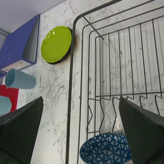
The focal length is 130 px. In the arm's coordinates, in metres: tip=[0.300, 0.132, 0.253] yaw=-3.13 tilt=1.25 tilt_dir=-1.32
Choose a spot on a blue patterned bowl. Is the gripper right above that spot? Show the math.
Blue patterned bowl: at (107, 152)
Going straight down, the gripper lands at: (134, 114)
Gap right in the picture ≈ -0.066 m
Gap up in the picture ≈ -0.089 m
Picture right, in the arm's axes = (cos(yaw), sin(yaw)) = (cos(-3.13), sin(-3.13)) = (-1.000, -0.012)
Picture up, in the arm's axes = (-sin(yaw), cos(yaw)) = (0.012, -1.000)
Move = gap right · picture right + gap up · picture up = -0.066 · (-1.000, -0.012) + (-0.089) · (0.012, -1.000) = (0.065, 0.090) m
Goal = tip + move = (0.300, 0.132) + (0.065, 0.090) = (0.365, 0.222) m
Distance to move = √(0.065² + 0.090²) = 0.111 m
Lined up (within 0.02 m)? 0.111 ≥ 0.02, so no
